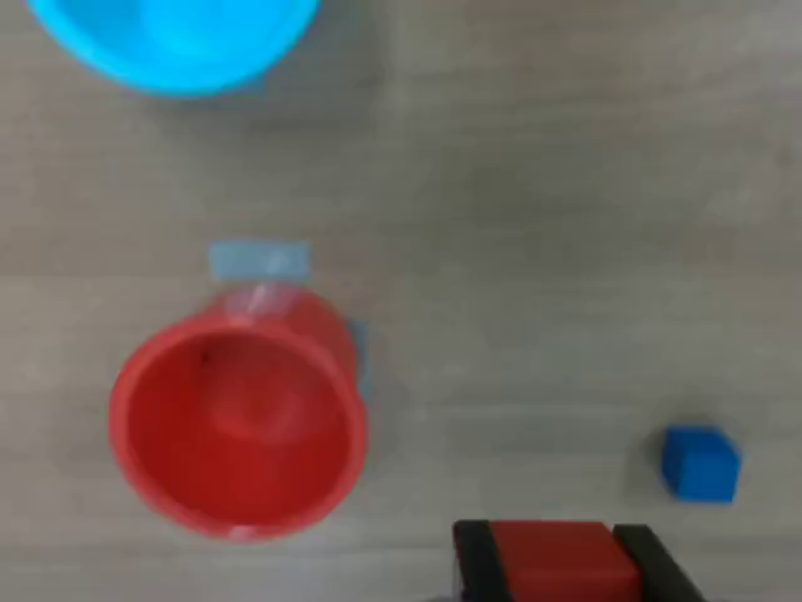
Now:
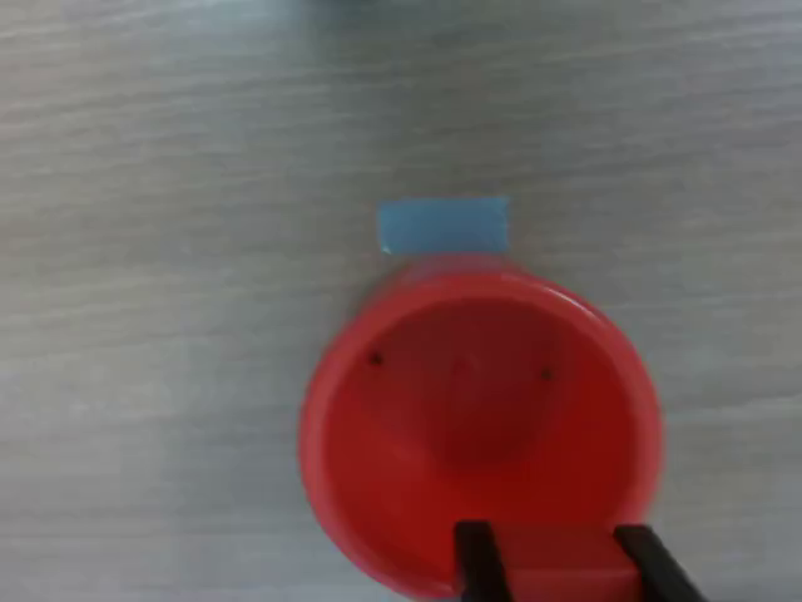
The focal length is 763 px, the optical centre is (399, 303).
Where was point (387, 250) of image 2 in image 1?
[217, 277]
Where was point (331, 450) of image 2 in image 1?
[135, 433]
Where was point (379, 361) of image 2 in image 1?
[207, 360]
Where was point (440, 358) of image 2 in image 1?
[254, 363]
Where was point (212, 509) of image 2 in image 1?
[73, 465]
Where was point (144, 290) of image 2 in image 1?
[23, 292]
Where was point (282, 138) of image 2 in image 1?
[134, 186]
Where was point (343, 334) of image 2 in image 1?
[139, 353]
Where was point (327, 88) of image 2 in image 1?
[170, 151]
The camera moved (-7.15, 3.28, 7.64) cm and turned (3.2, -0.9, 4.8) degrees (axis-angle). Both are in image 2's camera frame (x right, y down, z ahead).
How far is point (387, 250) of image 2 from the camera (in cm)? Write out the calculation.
Same point in image 1: (217, 277)
Lens distortion: small
Corrected for the turn = (217, 277) rotated by (-3.2, 0.9, -4.8) degrees = (230, 334)
Disparity in x = 230 - 387 = -157 px
Pixels from centre = 230 - 399 = -169 px
Depth = (focal length * move right - pixels from centre * move ahead) / disparity = (763 * (-7.15) - (-169) * 7.64) / (-157) = (-5455.45 - (-1291.16)) / (-157) = -4164.29 / (-157) = 26.5 cm
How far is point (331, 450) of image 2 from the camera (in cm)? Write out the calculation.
Same point in image 1: (135, 433)
Lens distortion: small
Corrected for the turn = (135, 433) rotated by (-3.2, 0.9, -4.8) degrees = (159, 498)
Disparity in x = 159 - 331 = -172 px
Pixels from centre = 159 - 399 = -240 px
Depth = (focal length * move right - pixels from centre * move ahead) / disparity = (763 * (-7.15) - (-240) * 7.64) / (-172) = (-5455.45 - (-1833.6)) / (-172) = -3621.85 / (-172) = 21.1 cm
